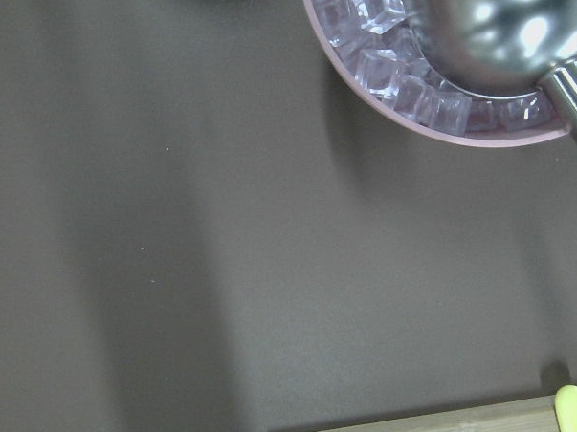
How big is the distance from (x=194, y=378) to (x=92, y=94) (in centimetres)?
22.3

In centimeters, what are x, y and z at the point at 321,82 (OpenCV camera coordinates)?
(2.4, -9.5, 31.5)

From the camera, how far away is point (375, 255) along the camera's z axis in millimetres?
323

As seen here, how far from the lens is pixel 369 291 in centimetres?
32.6

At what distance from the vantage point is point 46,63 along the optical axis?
31.8cm

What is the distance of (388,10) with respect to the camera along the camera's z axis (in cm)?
24.8

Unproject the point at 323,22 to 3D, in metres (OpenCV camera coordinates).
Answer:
(0.020, -0.112, 0.256)

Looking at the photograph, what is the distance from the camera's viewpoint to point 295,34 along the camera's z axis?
312mm

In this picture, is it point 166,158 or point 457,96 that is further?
point 166,158

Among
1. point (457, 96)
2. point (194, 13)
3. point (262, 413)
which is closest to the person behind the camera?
point (457, 96)

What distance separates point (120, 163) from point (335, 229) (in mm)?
164

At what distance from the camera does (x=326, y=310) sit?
327mm

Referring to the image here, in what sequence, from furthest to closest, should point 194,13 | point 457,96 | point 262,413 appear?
1. point 262,413
2. point 194,13
3. point 457,96

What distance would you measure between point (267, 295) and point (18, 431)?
22.1 cm

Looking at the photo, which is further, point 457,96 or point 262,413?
point 262,413

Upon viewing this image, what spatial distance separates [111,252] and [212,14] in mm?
187

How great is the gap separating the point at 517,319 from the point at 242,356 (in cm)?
20.5

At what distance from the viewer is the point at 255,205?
323mm

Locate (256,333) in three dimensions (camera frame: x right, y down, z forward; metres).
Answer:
(-0.024, 0.088, 0.330)

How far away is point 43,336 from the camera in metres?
0.333

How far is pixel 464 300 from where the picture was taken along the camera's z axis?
0.325m

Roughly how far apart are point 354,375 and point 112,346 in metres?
0.183
